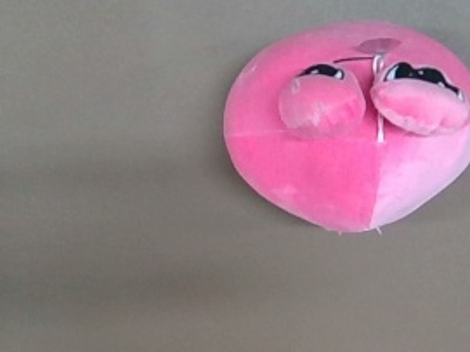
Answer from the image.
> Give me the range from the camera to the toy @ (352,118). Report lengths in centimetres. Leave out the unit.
38.3
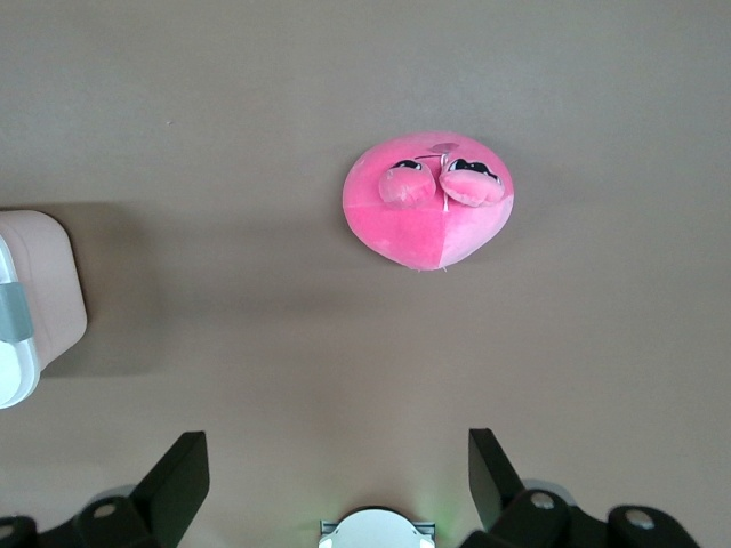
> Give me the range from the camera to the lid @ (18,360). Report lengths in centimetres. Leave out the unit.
48.7
